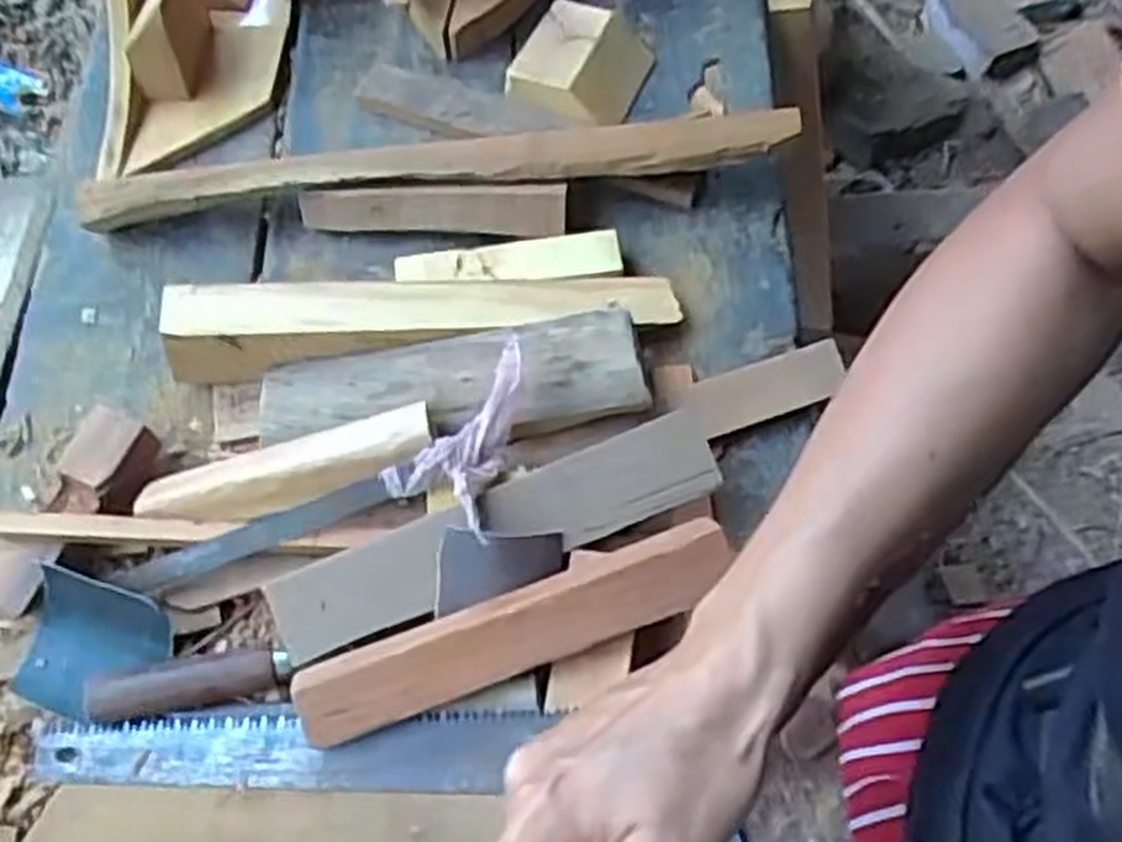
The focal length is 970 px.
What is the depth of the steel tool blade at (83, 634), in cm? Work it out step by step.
Edge pixels: (38, 610), (171, 656)
Physical size ≈ 9.4 cm
Size in the image = √((171 - 38)² + (656 - 610)²) = 141 px
Distance from the camera = focal length · physical size / size in the image = 970 · 9.4 / 141 = 64.7 cm
